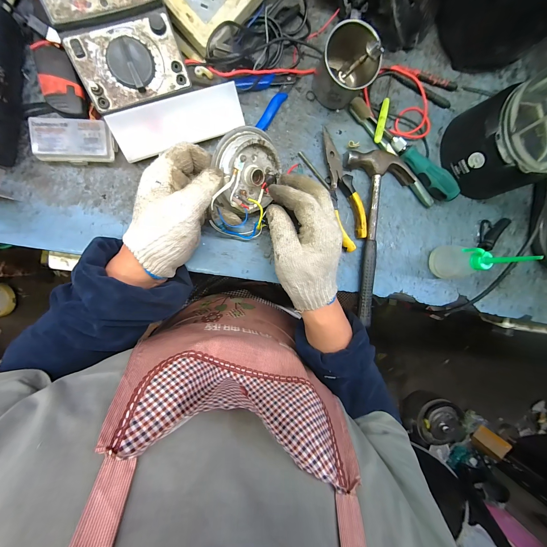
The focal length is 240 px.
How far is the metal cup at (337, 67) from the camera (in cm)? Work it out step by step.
Edge pixels: (364, 21), (331, 109)
Actual size ~ 12.0 cm
Size in the image = sqrt((364 - 331)**2 + (109 - 21)**2) = 94 px
Depth = focal length * actual size / size in the image = 240 * 12.0 / 94 = 30.6 cm
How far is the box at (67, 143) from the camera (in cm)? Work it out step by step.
Edge pixels: (29, 138), (116, 143)
Actual size ~ 10.2 cm
Size in the image = sqrt((116 - 29)**2 + (143 - 138)**2) = 87 px
Depth = focal length * actual size / size in the image = 240 * 10.2 / 87 = 28.1 cm
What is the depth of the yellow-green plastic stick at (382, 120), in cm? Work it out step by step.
Edge pixels: (388, 97), (376, 143)
Actual size ~ 6.7 cm
Size in the image = sqrt((388 - 376)**2 + (143 - 97)**2) = 48 px
Depth = focal length * actual size / size in the image = 240 * 6.7 / 48 = 33.5 cm
